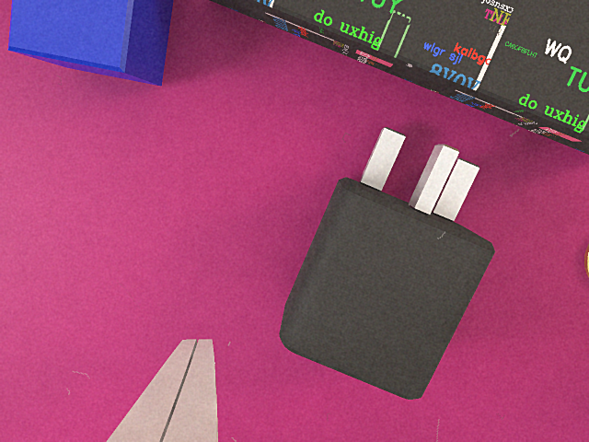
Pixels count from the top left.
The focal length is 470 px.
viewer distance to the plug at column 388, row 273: 11.0 cm
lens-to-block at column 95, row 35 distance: 10.9 cm
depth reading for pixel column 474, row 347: 14.7 cm
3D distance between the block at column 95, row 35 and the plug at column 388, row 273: 8.8 cm
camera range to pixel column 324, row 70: 13.5 cm
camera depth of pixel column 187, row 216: 14.4 cm
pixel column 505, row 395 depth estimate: 14.9 cm
